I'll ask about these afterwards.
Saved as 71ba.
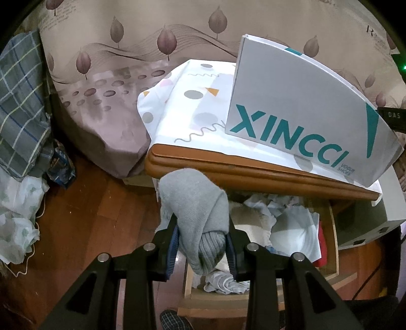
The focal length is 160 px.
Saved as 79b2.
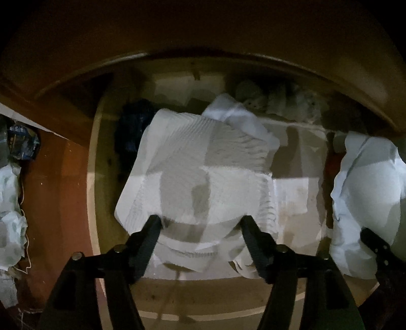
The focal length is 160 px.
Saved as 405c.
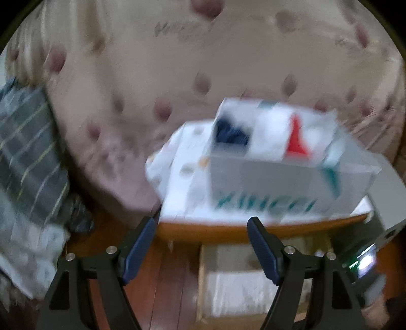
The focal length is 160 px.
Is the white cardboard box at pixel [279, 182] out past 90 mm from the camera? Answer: Yes
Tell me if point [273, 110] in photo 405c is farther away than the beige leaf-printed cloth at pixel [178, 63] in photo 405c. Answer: No
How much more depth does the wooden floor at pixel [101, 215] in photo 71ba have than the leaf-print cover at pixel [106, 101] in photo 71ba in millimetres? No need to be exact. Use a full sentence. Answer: The range offset of the wooden floor at pixel [101, 215] in photo 71ba beyond the leaf-print cover at pixel [106, 101] in photo 71ba is 160 mm.
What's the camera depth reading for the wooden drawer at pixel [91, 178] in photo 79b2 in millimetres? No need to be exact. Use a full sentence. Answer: From the look of it, the wooden drawer at pixel [91, 178] in photo 79b2 is 112 mm from the camera.
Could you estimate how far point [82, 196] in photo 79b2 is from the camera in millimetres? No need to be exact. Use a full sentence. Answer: The distance between the lens and point [82, 196] in photo 79b2 is 437 mm.
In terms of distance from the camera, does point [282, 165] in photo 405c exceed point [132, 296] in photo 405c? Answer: No
